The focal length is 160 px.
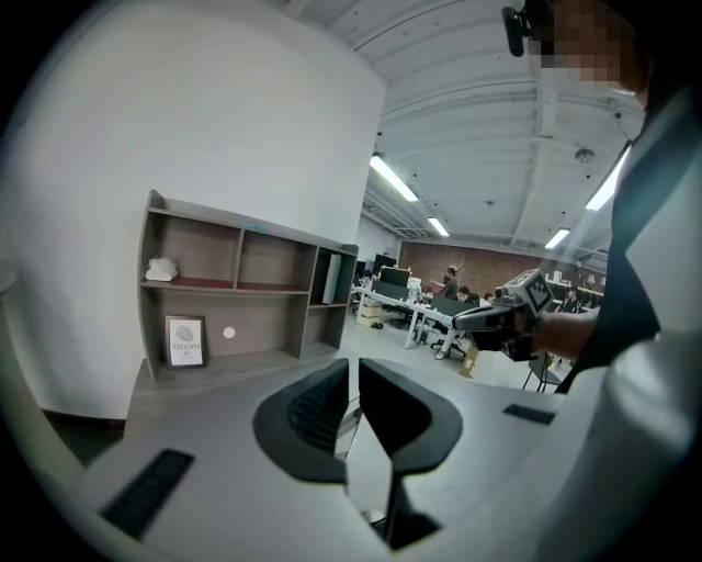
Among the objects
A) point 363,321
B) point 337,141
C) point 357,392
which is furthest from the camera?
point 363,321

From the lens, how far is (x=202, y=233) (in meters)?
0.466

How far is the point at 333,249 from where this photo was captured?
753 millimetres

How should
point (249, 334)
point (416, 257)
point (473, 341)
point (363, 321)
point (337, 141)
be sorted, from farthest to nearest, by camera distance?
point (416, 257)
point (363, 321)
point (337, 141)
point (249, 334)
point (473, 341)

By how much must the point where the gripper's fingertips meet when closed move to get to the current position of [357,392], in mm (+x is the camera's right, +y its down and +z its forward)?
(9, 399, 479)

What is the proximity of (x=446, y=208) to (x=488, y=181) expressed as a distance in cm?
132.0

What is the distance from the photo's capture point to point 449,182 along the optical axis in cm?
230.5

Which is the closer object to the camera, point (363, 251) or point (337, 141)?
point (337, 141)

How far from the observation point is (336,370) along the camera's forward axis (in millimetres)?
91

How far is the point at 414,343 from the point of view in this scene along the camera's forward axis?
288.6 centimetres

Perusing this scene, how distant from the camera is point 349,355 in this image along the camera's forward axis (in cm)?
87.9

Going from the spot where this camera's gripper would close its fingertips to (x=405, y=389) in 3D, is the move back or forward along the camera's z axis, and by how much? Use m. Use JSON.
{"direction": "back", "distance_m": 0.044}

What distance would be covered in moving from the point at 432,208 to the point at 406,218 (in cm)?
91.2

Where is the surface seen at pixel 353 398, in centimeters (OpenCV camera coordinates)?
(0.4, 45.4, 54.9)

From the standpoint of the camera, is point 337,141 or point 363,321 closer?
point 337,141

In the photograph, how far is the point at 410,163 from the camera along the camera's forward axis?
2.112m

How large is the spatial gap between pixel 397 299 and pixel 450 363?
1.377m

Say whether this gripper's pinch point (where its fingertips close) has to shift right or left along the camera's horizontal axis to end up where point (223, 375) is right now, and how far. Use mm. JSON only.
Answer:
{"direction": "left", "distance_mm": 495}

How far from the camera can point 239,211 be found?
54.1cm

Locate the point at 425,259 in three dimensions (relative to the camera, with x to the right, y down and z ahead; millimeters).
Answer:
(2412, -684, 5218)

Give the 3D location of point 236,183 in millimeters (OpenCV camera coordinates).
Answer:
(-447, -371, 504)

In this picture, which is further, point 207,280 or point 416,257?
point 416,257

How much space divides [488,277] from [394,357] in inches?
156.16

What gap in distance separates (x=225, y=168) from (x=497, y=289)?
0.908 meters

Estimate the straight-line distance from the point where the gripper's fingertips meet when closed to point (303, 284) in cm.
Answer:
67.5

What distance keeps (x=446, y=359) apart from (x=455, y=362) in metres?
0.153

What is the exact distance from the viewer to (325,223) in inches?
32.89
